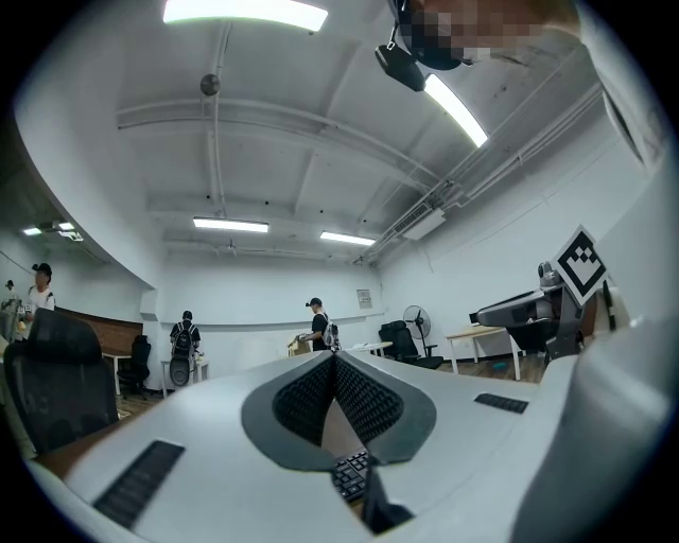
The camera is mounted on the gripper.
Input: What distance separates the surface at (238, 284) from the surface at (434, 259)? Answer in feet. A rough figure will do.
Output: Straight line: 15ft.
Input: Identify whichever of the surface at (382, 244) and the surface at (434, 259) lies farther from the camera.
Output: My answer is the surface at (382, 244).
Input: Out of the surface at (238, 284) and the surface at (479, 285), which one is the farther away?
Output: The surface at (238, 284), by depth.
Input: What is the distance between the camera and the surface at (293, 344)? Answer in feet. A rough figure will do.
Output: I'd estimate 8ft.
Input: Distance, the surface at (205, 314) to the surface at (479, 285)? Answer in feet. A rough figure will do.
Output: Approximately 19ft.
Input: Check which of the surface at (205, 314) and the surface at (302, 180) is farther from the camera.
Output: The surface at (205, 314), it's more distant.
